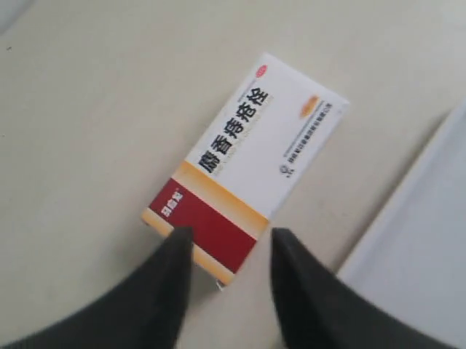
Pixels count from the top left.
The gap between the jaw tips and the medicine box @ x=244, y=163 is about 69mm.
